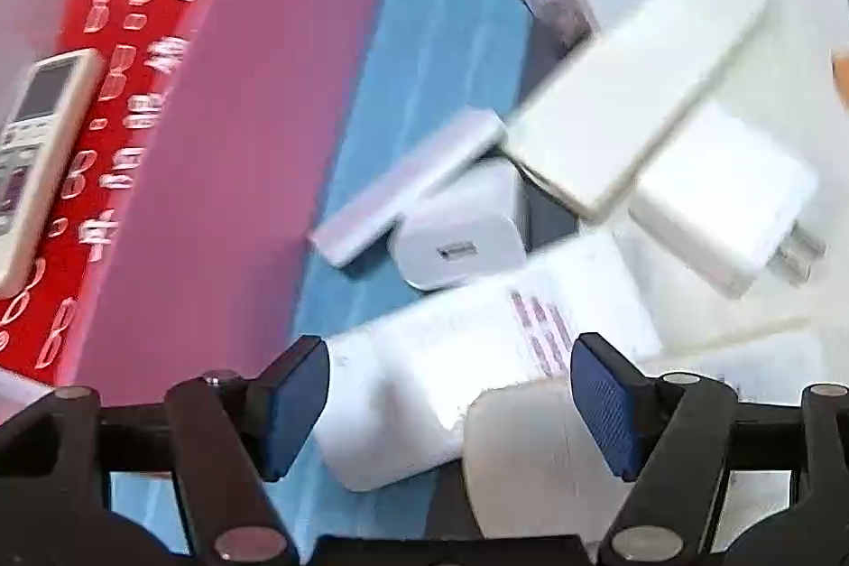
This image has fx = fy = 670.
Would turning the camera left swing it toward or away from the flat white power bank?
Away from

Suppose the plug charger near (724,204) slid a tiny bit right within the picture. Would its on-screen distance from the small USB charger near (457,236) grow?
Yes

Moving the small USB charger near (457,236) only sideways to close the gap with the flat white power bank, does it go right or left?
Right

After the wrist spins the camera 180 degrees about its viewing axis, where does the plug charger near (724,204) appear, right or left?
Left

